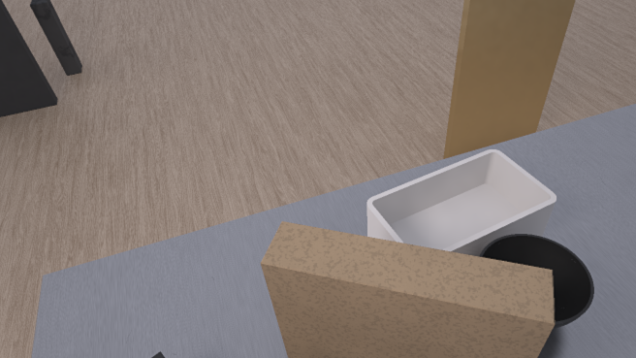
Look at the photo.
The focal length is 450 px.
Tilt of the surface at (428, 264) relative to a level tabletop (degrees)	0
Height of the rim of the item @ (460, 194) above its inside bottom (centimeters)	4.5
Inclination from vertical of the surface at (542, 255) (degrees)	22
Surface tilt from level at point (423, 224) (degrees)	0
